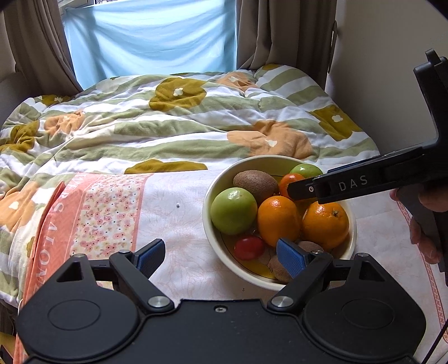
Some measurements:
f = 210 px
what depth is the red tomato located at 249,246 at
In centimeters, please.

The depth is 22.4 cm.

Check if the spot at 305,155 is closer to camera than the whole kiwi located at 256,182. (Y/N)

N.

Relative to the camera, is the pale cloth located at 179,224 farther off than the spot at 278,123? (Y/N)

N.

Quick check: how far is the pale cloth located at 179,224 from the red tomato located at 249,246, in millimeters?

It comes to 104 mm.

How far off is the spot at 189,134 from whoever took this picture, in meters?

Roughly 0.675 m.

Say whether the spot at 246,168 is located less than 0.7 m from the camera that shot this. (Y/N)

Y.

